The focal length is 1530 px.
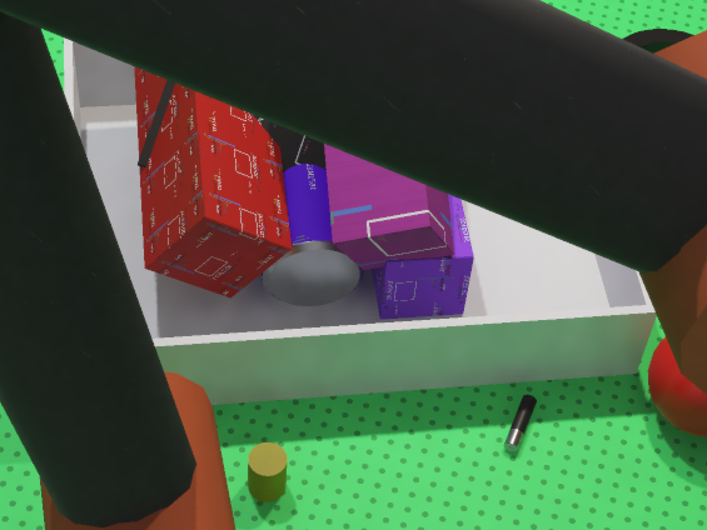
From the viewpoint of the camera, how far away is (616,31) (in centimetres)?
133.2

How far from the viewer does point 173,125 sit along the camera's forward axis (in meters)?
1.087

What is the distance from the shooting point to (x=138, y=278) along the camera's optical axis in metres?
1.131

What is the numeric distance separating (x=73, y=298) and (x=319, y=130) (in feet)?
0.547

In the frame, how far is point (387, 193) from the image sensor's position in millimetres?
1020

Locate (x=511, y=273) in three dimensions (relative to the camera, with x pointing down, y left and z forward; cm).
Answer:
(0.6, -11.9, 115.4)

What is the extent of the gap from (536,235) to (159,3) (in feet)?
2.348

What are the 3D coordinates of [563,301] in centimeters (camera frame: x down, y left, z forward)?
(2.8, -15.7, 114.0)

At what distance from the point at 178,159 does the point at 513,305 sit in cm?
27.2

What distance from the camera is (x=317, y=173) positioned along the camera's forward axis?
1.108 meters

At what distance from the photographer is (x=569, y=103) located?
1.780 ft

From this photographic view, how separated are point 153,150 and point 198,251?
9.7 cm

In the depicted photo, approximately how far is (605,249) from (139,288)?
1.959 ft

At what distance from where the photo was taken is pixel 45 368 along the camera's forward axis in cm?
67.9

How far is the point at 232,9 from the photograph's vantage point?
49.9 centimetres

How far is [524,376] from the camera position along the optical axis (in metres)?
1.091

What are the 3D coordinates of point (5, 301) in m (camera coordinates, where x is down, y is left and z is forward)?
(0.015, 0.145, 0.637)
